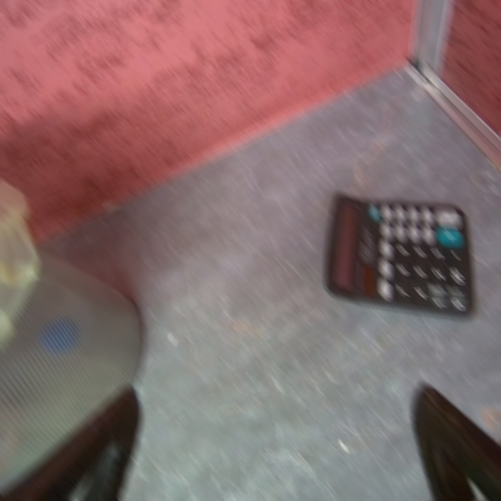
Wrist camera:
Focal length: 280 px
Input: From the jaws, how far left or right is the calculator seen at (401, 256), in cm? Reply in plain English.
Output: The lateral offset of the calculator seen at (401, 256) from the gripper fingertips is 14.2 cm right.
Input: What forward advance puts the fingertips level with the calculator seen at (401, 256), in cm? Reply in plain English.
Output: The fingertips would draw level with the calculator seen at (401, 256) after a forward move of 20.1 cm.
